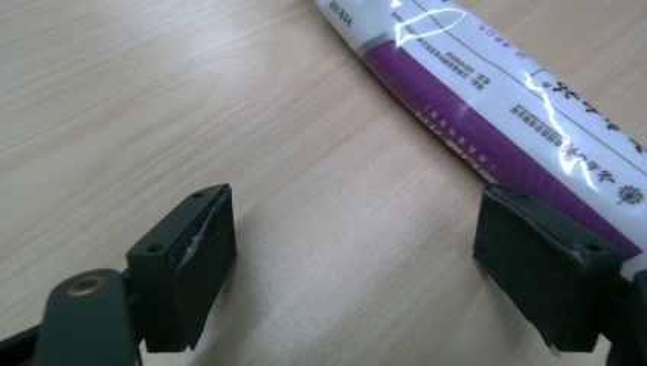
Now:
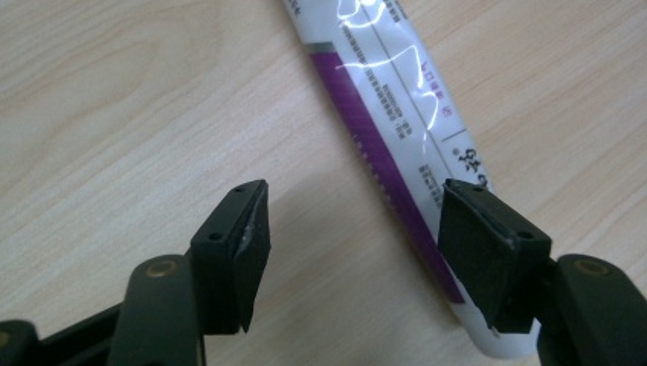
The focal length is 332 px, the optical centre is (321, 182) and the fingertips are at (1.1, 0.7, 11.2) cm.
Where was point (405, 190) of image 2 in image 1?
[504, 139]
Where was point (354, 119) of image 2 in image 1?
[422, 90]
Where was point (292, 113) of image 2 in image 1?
[352, 113]
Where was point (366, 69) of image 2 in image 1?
[421, 41]
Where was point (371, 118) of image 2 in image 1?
[441, 82]
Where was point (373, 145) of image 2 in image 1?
[449, 107]
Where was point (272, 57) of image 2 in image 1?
[329, 71]
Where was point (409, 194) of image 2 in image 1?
[510, 141]
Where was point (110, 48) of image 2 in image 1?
[178, 81]
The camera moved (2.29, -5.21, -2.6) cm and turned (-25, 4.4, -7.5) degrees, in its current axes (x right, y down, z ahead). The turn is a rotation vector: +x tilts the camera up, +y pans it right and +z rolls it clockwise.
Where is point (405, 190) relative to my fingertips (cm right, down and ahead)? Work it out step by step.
In image 1: (504, 139)
Lens distortion: small
With the camera's turn undone = (504, 139) rotated by (25, -4.4, 7.5) degrees = (511, 5)
Parallax in y = 5 − 190 = -185 px
Pixels from centre = 5 − 182 = -177 px
Depth = (focal length × move down − pixels from centre × move ahead) ÷ parallax = (332 × (-5.21) − (-177) × (-2.6)) ÷ (-185) = (-1729.72 − 460.2) ÷ (-185) = -2189.92 ÷ (-185) = 11.8 cm
Right of the camera = (x − centre x) × depth ÷ focal length = (405 − 321) × 11.8 ÷ 332 = 3.0 cm
Down from the camera = (y − centre y) × depth ÷ focal length = (190 − 182) × 11.8 ÷ 332 = 0.3 cm
From the fingertips = (right, down, depth) − fingertips = (3.0, 0.3, 11.8) − (1.1, 0.7, 11.2) = (1.9, -0.4, 0.6) cm
Would the fingertips close on that exact spot? maybe
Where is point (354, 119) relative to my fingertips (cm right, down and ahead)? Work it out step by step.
In image 1: (422, 90)
Lens distortion: small
With the camera's turn undone = (422, 90) rotated by (25, -4.4, 7.5) degrees = (440, -78)
Parallax in y = -78 − 119 = -197 px
Pixels from centre = -78 − 182 = -260 px
Depth = (focal length × move down − pixels from centre × move ahead) ÷ parallax = (332 × (-5.21) − (-260) × (-2.6)) ÷ (-197) = (-1729.72 − 676) ÷ (-197) = -2405.72 ÷ (-197) = 12.2 cm
Right of the camera = (x − centre x) × depth ÷ focal length = (354 − 321) × 12.2 ÷ 332 = 1.2 cm
Down from the camera = (y − centre y) × depth ÷ focal length = (119 − 182) × 12.2 ÷ 332 = -2.3 cm
From the fingertips = (right, down, depth) − fingertips = (1.2, -2.3, 12.2) − (1.1, 0.7, 11.2) = (0.1, -3.0, 1.0) cm
Would the fingertips close on that exact spot? no
